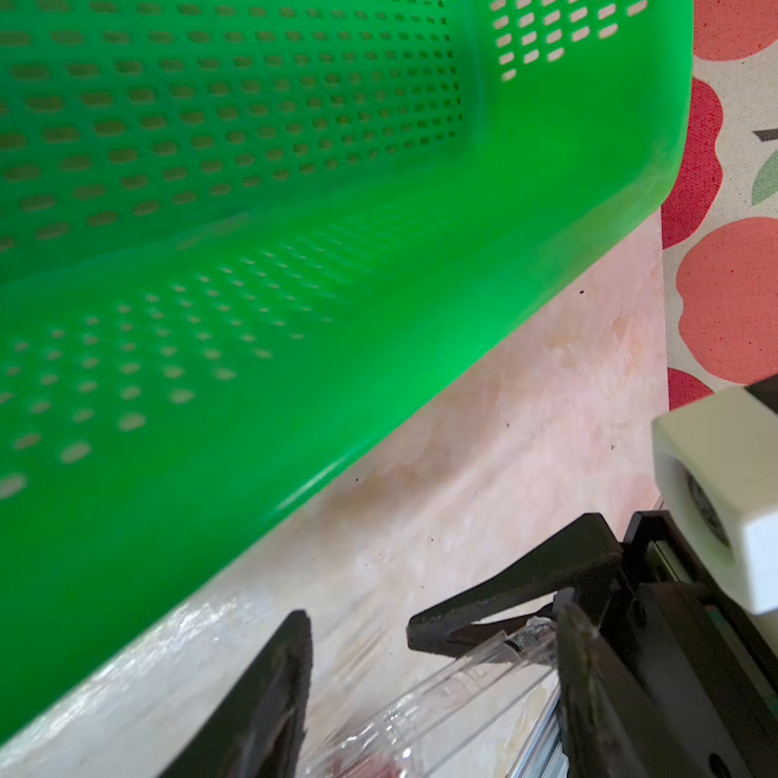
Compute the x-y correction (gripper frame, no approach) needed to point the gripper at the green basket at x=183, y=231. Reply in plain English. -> Aligning the claw with the green basket at x=183, y=231 in the gripper frame takes 3.0 in left and 2.6 in up.
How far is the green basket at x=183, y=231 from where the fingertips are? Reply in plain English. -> Straight-line range from the fingertips to the green basket at x=183, y=231: 5.0 in.
